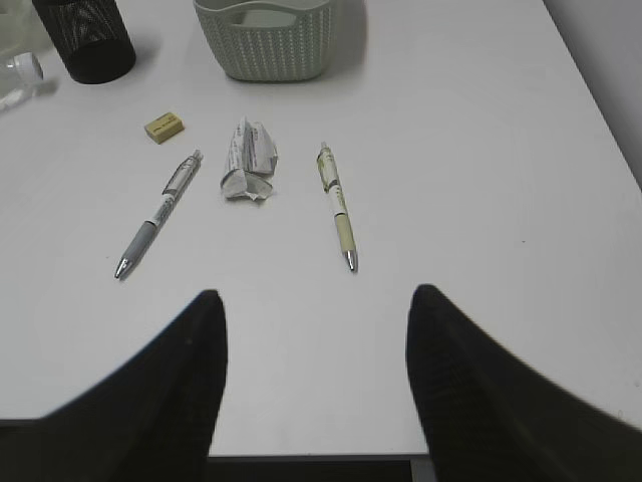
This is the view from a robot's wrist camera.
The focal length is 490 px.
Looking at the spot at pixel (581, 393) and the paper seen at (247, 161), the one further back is the paper seen at (247, 161).
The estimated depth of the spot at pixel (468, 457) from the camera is 8.1 cm.
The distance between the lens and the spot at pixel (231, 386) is 34.2 cm.
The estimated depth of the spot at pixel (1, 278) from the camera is 40.4 cm.
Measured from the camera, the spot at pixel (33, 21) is 60.7 cm away.
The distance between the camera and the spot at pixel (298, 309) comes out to 37.5 cm.
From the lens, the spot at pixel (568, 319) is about 36.2 cm away.
